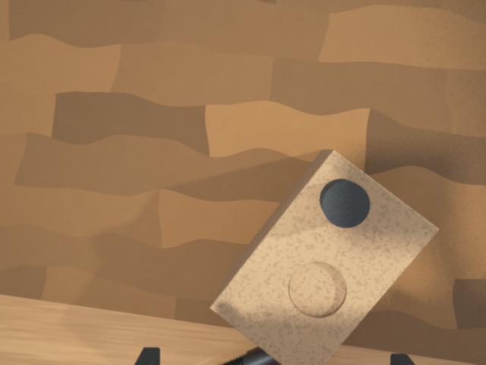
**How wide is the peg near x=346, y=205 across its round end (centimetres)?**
2.2 cm

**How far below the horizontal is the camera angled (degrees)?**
82°

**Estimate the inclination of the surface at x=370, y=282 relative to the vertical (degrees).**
90°

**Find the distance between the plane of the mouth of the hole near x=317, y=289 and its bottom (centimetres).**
0.4 cm

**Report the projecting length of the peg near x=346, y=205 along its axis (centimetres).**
2.0 cm

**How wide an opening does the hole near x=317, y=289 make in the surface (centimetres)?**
3.0 cm

